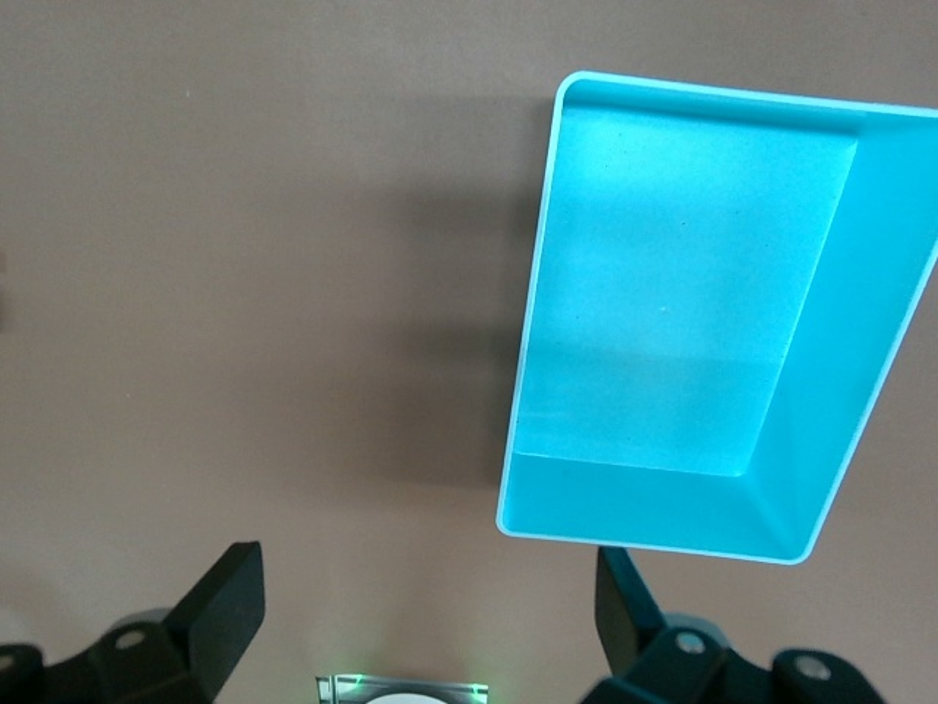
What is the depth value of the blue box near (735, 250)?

44.4 cm

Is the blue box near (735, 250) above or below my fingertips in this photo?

above

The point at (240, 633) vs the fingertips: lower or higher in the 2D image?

lower

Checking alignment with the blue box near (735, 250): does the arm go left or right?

right

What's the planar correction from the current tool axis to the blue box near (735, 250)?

right 22.0 cm; up 10.8 cm

